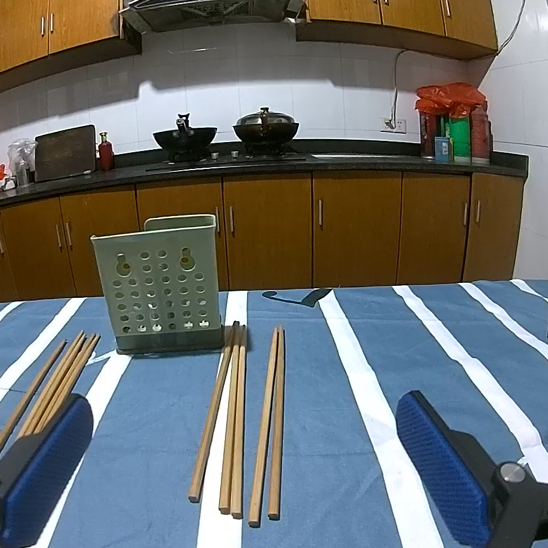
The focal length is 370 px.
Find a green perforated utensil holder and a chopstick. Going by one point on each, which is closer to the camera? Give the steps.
Green perforated utensil holder: pixel (157, 274), depth ≈ 37.5 cm
Chopstick: pixel (34, 387), depth ≈ 33.9 cm
Compare the depths: 33.9 < 37.5
Closer to the camera: chopstick
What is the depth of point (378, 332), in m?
0.429
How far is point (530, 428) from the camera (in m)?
0.238
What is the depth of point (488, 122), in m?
1.589
